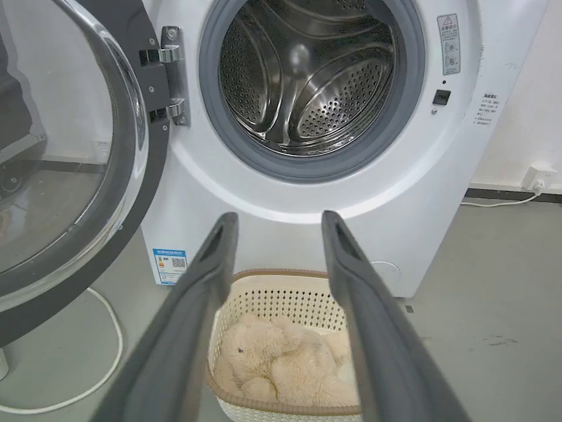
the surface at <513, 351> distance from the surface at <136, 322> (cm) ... 83
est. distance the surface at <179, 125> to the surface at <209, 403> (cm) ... 47
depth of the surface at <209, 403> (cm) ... 49
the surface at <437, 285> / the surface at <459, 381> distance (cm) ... 26
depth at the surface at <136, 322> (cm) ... 62
